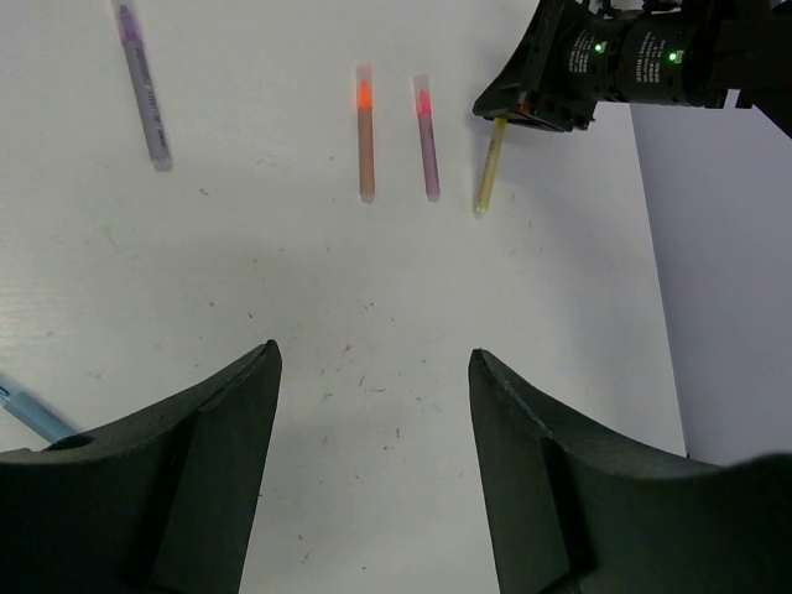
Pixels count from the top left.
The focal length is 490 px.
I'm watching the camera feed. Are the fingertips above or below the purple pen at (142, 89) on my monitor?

Below

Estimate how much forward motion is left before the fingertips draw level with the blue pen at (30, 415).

2.8cm

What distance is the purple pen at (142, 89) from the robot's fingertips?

26.4cm

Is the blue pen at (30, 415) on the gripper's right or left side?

Left

